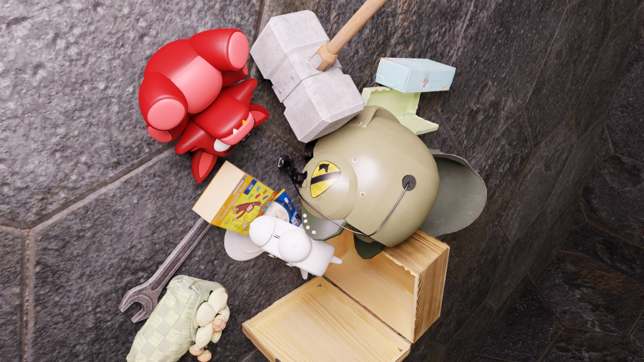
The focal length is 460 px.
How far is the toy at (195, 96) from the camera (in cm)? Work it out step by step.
Edges: (148, 134), (246, 37)
Actual span ~ 18.1 cm
Apparent span = sqrt((246 - 148)**2 + (134 - 37)**2) = 138 px
Distance from the camera = focal length * actual span / apparent span = 460 * 18.1 / 138 = 60.3 cm
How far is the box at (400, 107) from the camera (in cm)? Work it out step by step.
Edges: (364, 88), (437, 129)
Actual span ~ 16.9 cm
Apparent span = sqrt((437 - 364)**2 + (129 - 88)**2) = 84 px
Distance from the camera = focal length * actual span / apparent span = 460 * 16.9 / 84 = 92.5 cm
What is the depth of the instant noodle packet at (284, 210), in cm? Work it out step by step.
Edges: (264, 210), (301, 222)
Actual span ~ 7.3 cm
Apparent span = sqrt((301 - 264)**2 + (222 - 210)**2) = 39 px
Distance from the camera = focal length * actual span / apparent span = 460 * 7.3 / 39 = 86.1 cm
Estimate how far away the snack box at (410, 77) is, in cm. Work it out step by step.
Edges: (375, 74), (453, 77)
Actual span ~ 15.8 cm
Apparent span = sqrt((453 - 375)**2 + (77 - 74)**2) = 78 px
Distance from the camera = focal length * actual span / apparent span = 460 * 15.8 / 78 = 93.2 cm
